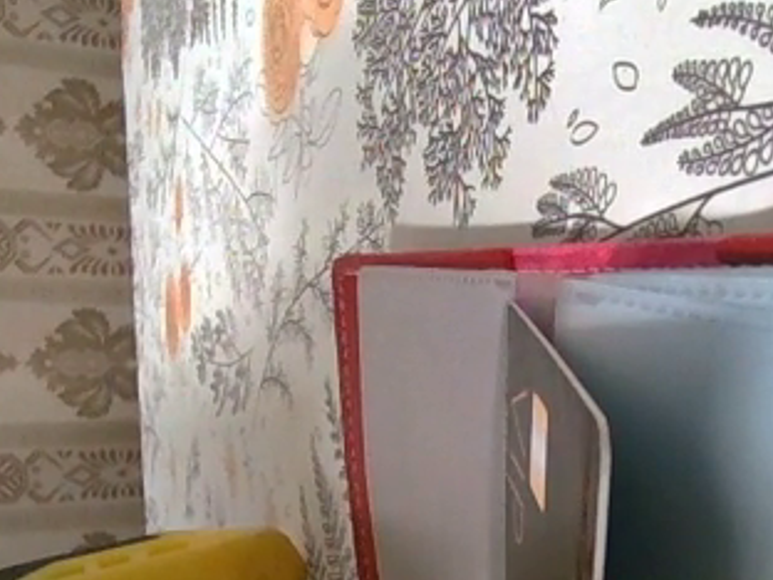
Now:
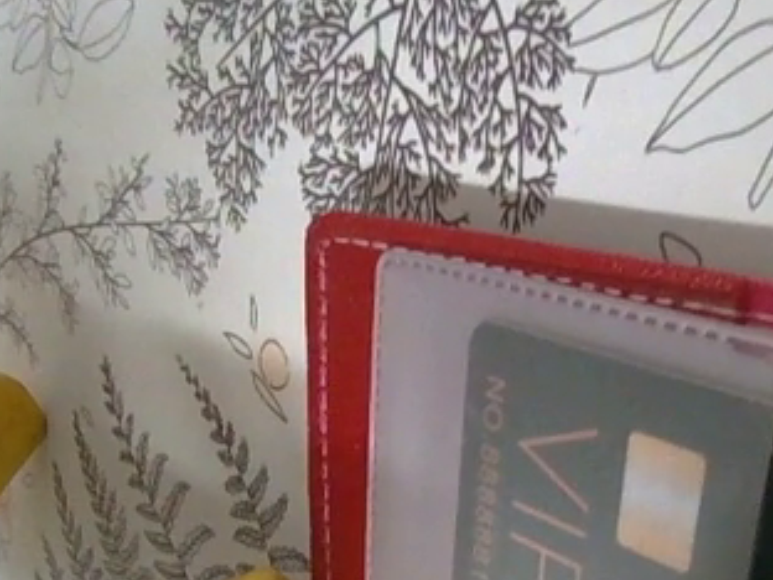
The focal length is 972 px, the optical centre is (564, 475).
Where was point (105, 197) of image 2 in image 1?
[326, 246]
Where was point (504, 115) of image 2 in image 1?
[525, 36]
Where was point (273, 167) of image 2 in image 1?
[410, 161]
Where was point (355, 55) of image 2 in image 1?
[448, 48]
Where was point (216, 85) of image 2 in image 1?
[381, 121]
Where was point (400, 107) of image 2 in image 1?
[472, 70]
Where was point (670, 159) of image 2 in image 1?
[614, 6]
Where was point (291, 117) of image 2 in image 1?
[418, 117]
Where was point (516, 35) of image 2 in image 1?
out of view
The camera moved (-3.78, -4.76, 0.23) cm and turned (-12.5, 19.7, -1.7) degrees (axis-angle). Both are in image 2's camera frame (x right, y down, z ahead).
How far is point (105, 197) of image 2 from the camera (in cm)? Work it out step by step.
Same point in image 1: (326, 246)
Lens distortion: small
Corrected for the turn = (326, 246) rotated by (12.5, -19.7, 1.7) degrees = (-111, -75)
Disparity in y = -75 - 197 = -272 px
Pixels from centre = -75 - 475 = -550 px
Depth = (focal length * move down - pixels from centre * move ahead) / disparity = (972 * (-4.76) - (-550) * 0.23) / (-272) = (-4626.72 - (-126.5)) / (-272) = -4500.22 / (-272) = 16.5 cm
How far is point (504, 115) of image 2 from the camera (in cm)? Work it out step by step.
Same point in image 1: (525, 36)
Lens distortion: small
Corrected for the turn = (525, 36) rotated by (12.5, -19.7, 1.7) degrees = (158, -313)
Disparity in y = -313 - 115 = -428 px
Pixels from centre = -313 - 475 = -788 px
Depth = (focal length * move down - pixels from centre * move ahead) / disparity = (972 * (-4.76) - (-788) * 0.23) / (-428) = (-4626.72 - (-181.24)) / (-428) = -4445.48 / (-428) = 10.4 cm
